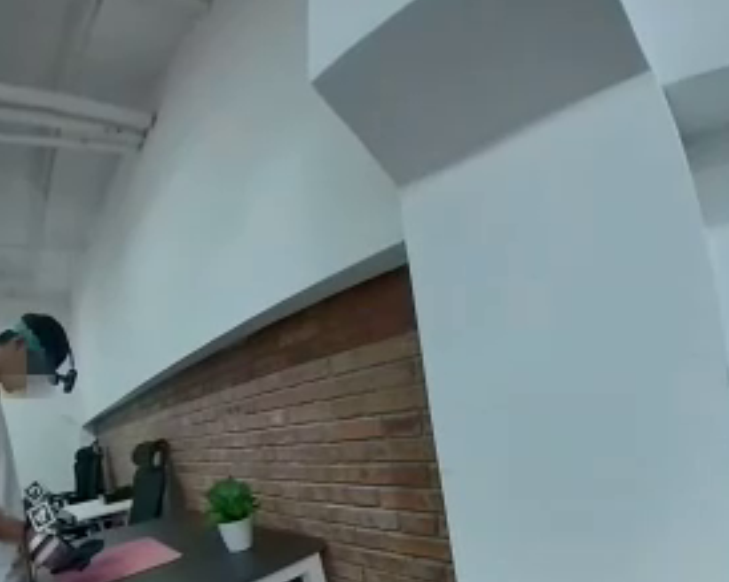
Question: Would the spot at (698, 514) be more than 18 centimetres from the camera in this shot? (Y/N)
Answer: Y

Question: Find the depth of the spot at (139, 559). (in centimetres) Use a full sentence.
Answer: The spot at (139, 559) has a depth from the camera of 112.3 centimetres.

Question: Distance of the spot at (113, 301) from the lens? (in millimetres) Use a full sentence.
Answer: The z-distance from the camera to the spot at (113, 301) is 2612 millimetres.

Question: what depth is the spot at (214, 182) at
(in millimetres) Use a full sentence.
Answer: The z-distance from the camera to the spot at (214, 182) is 1389 millimetres.

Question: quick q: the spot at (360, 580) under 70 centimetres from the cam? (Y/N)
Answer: N

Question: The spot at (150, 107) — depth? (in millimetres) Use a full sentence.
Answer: In this image, the depth of the spot at (150, 107) is roughly 2309 millimetres.

